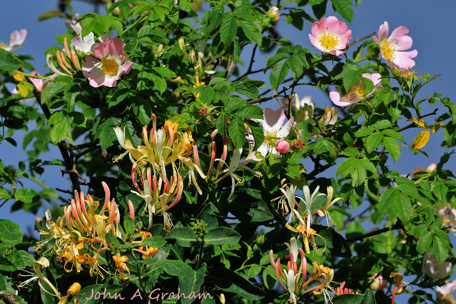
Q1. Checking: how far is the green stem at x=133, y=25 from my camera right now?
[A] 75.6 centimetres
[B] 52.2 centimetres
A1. B

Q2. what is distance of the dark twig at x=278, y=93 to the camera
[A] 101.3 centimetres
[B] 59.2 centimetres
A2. B

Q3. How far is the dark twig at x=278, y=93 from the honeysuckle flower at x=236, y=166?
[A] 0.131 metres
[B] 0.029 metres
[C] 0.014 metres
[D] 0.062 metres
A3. A

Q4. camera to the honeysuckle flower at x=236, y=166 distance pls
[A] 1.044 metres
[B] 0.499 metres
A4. B

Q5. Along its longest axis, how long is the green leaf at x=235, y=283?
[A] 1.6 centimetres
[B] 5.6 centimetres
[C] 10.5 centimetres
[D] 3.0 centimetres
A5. B

